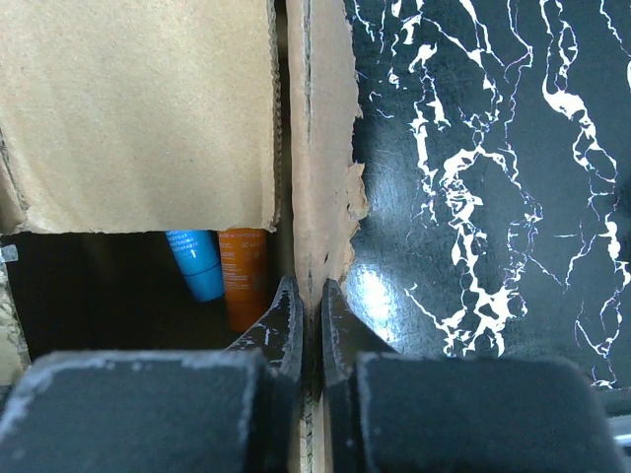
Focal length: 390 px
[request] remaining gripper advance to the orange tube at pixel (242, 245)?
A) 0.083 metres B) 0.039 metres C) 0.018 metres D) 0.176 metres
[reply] A
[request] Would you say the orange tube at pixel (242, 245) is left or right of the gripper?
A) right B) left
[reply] B
